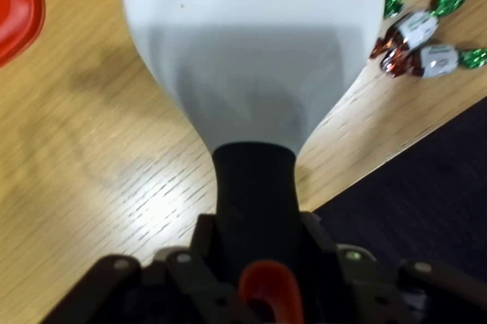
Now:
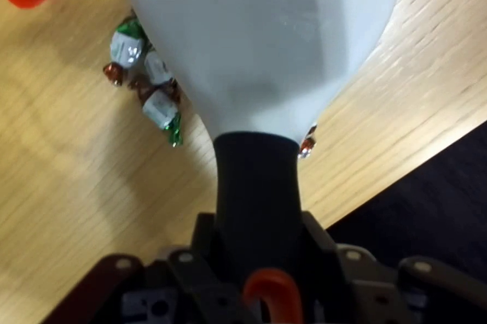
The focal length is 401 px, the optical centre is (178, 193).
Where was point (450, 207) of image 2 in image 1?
hidden
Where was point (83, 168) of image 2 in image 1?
[3, 213]
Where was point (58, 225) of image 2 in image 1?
out of view
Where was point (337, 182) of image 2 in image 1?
hidden
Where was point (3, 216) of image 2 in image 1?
out of view
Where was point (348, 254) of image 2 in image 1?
on the gripper
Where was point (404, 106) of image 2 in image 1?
hidden
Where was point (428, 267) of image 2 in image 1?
on the gripper
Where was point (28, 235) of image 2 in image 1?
out of view
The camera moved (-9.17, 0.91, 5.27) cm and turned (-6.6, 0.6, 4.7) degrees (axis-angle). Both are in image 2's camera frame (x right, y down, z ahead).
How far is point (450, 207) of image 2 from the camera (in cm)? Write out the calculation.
In image 1: hidden, so can't triangulate
Depth by eye ≈ 105.6 cm
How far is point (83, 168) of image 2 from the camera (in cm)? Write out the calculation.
In image 1: (3, 213)
Lens distortion: small
Corrected for the turn = (3, 213) rotated by (6.6, -0.6, -4.7) degrees = (-1, 181)
Shift in x = -1 - 83 = -84 px
Pixels from centre = -1 - 178 = -179 px
Depth = (focal length · move right - pixels from centre · move ahead) / shift = (401 · (-9.17) - (-179) · 5.27) / (-84) = (-3677.17 - (-943.33)) / (-84) = -2733.84 / (-84) = 32.5 cm
